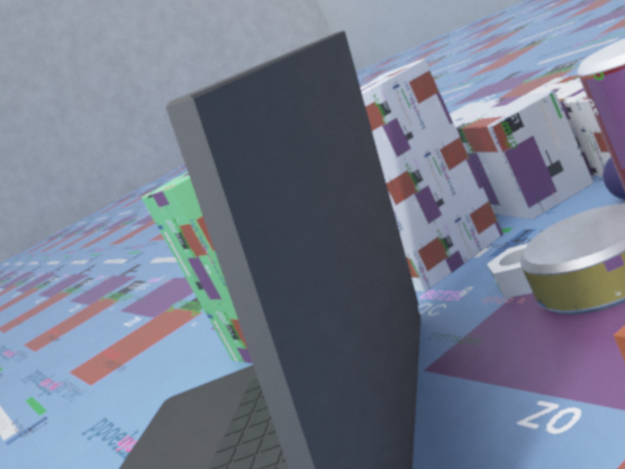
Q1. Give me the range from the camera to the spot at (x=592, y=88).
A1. 18.9 inches

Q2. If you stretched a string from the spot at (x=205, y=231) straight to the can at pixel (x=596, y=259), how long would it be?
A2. 11.7 inches

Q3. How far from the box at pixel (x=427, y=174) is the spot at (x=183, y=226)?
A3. 7.9 inches

